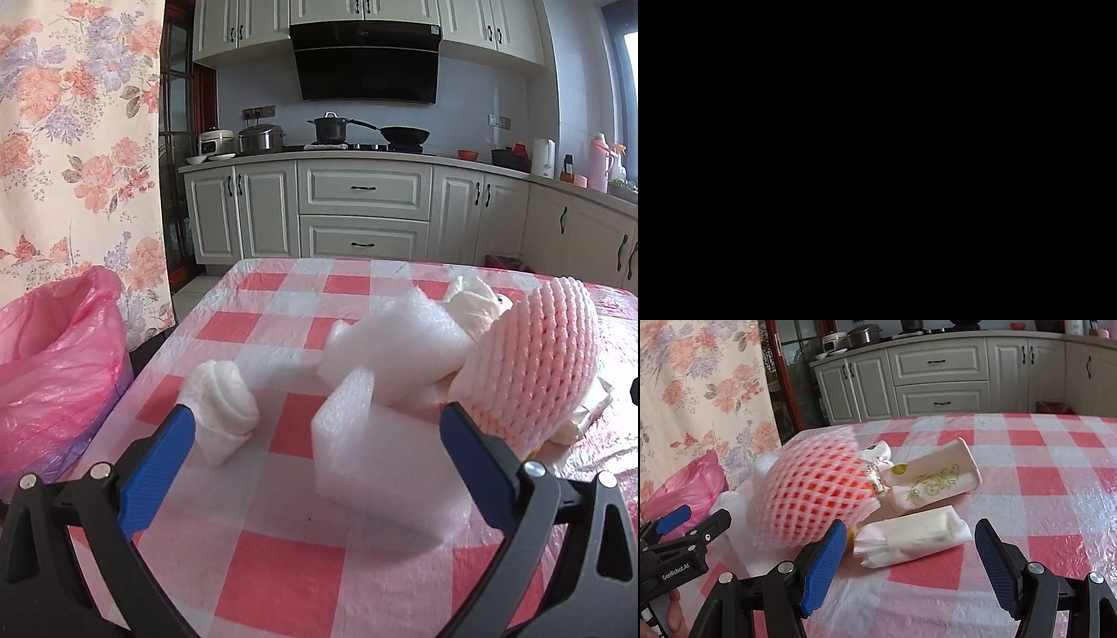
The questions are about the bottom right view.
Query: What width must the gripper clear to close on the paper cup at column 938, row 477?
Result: About 4.5 centimeters across.
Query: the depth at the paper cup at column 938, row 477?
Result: Its depth is about 21.5 centimeters.
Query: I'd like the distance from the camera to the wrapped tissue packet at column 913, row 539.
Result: Estimated at 17.0 centimeters.
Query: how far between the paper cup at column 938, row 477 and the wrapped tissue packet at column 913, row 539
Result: My estimate is 6.9 centimeters.
